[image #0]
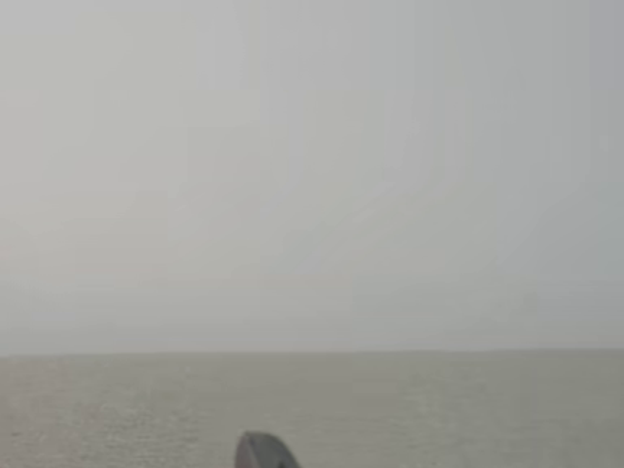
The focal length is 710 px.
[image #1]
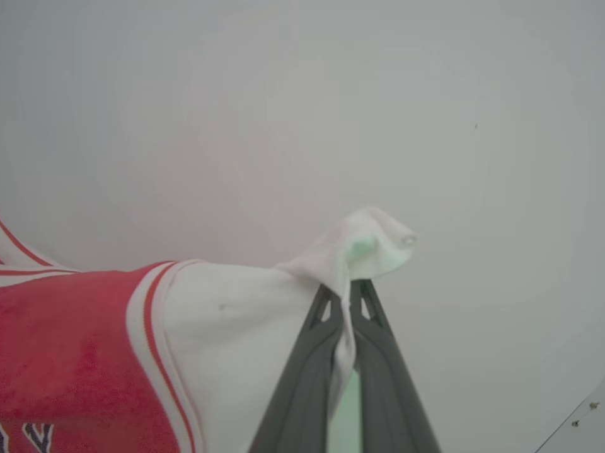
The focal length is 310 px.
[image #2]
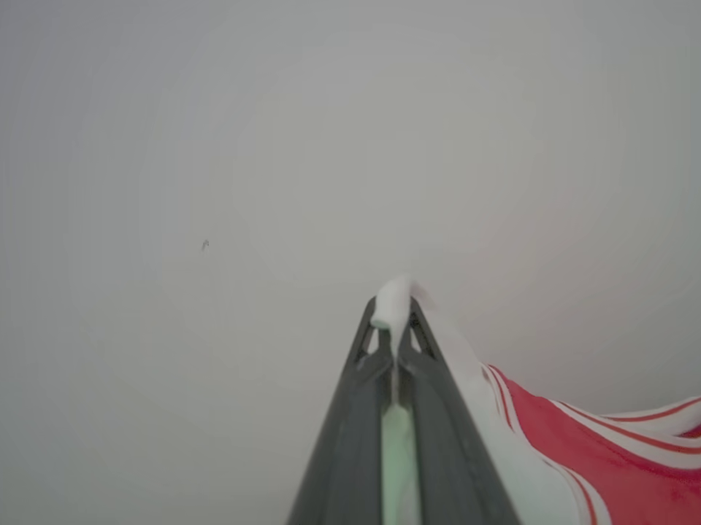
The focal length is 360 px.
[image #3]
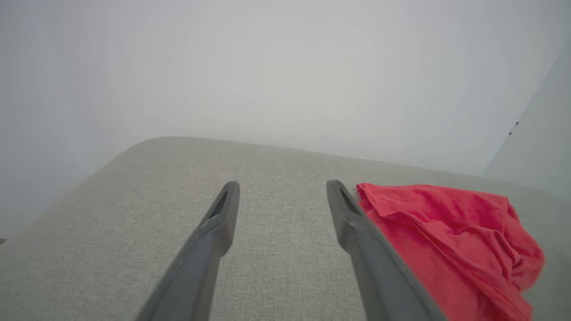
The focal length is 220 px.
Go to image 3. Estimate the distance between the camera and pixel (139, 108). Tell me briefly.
Close to 23.2 inches.

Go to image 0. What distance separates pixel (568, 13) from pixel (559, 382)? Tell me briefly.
Estimated: 10.0 inches.

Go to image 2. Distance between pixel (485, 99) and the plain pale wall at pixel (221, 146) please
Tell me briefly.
Around 10.5 inches.

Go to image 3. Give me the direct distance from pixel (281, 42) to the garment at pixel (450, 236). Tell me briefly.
Close to 19.8 inches.

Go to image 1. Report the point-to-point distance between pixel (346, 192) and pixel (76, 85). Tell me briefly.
Around 10.9 inches.

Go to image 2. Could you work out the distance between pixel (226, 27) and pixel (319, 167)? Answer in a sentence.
My estimate is 6.0 inches.

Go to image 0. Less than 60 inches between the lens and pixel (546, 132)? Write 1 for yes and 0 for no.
1

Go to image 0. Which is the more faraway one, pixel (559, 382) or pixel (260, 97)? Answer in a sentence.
My answer is pixel (260, 97).

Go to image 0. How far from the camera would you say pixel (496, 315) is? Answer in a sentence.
Pixel (496, 315) sits about 24.8 inches away.

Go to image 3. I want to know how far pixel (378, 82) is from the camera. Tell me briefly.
Depth: 22.8 inches.

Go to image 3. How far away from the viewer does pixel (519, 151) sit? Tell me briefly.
About 25.9 inches.

